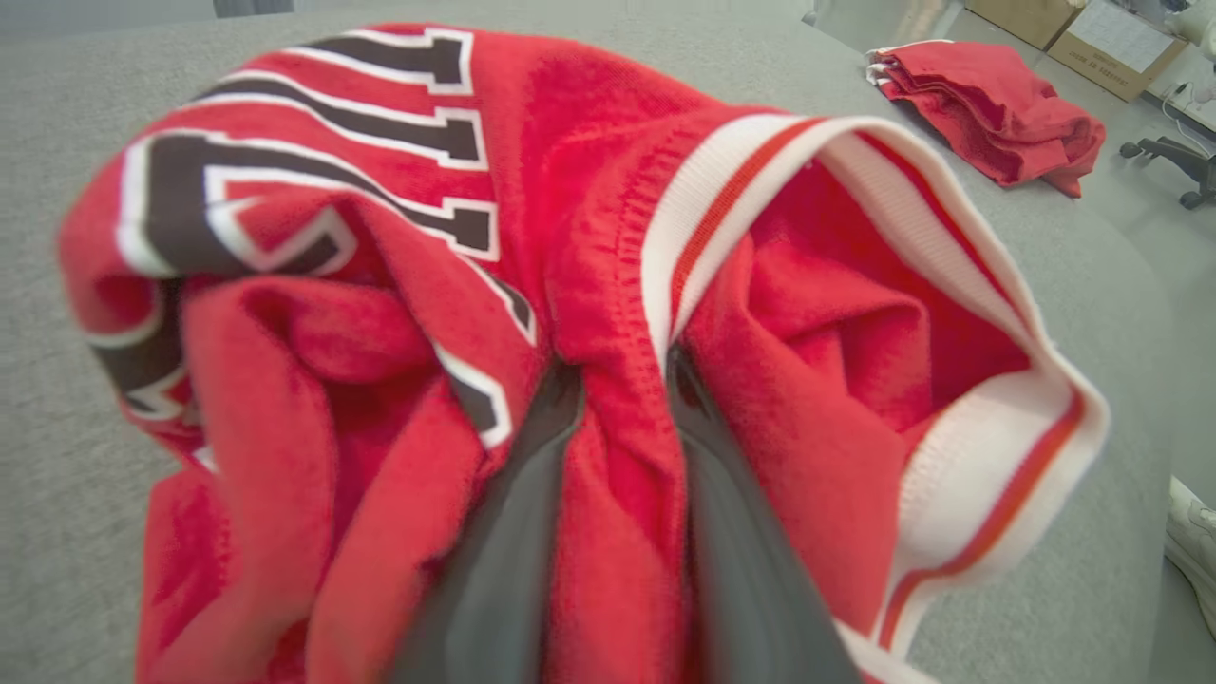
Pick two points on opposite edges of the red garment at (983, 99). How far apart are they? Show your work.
Physical size ≈ 14.7 cm
Edge pixels: (913, 43), (1079, 177)
Apparent size = √((1079 - 913)² + (177 - 43)²) = 213 px
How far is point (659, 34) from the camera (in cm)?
29.5
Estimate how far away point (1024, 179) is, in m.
0.28
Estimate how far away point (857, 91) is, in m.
0.32
